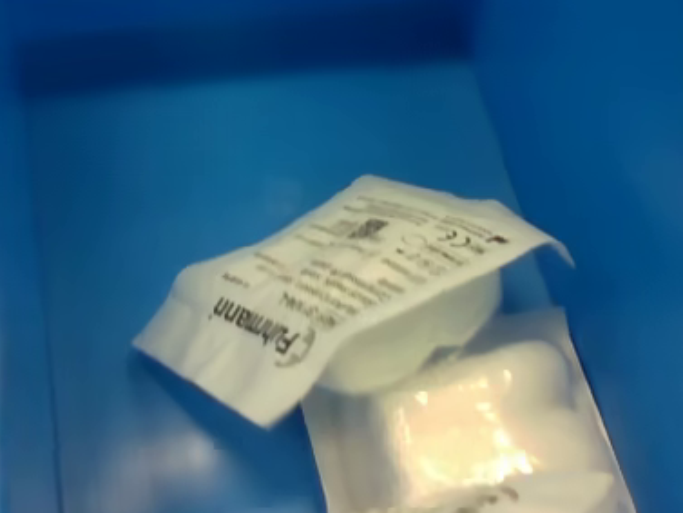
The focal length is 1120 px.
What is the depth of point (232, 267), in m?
0.257
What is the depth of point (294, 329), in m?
0.224
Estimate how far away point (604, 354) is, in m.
0.265
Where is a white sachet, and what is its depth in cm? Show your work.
Position in the image: (386, 260)
Opposite edges: (185, 378), (509, 211)
Size in the image = sqrt((509 - 185)^2 + (378 - 211)^2) = 365 px
True size ≈ 8.4 cm
Distance from the camera = focal length * true size / size in the image = 1120 * 8.4 / 365 = 25.8 cm
